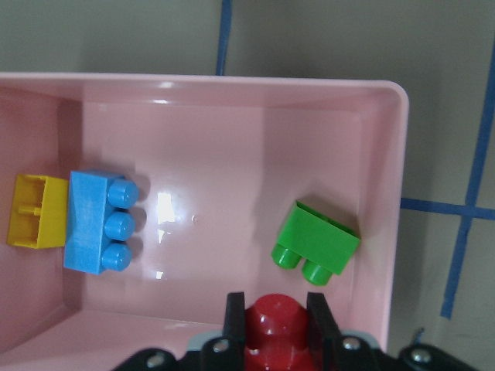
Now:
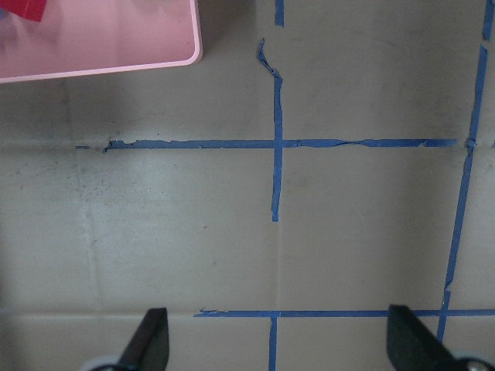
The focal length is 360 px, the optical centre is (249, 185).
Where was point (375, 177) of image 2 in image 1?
out of view
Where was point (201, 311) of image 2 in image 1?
out of view
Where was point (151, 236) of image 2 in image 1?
out of view
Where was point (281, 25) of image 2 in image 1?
[448, 318]
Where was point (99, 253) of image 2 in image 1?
out of view
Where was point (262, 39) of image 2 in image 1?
[421, 329]
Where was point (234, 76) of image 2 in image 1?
hidden
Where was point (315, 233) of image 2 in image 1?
out of view
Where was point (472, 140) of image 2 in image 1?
out of view
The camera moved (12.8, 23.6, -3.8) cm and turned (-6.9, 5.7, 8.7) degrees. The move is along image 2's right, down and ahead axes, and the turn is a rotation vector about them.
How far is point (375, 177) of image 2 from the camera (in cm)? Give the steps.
Same point in image 1: out of view, so can't triangulate
Depth by eye ≈ 45.3 cm
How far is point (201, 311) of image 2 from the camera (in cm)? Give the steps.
Same point in image 1: out of view, so can't triangulate
Depth by eye ≈ 50.3 cm
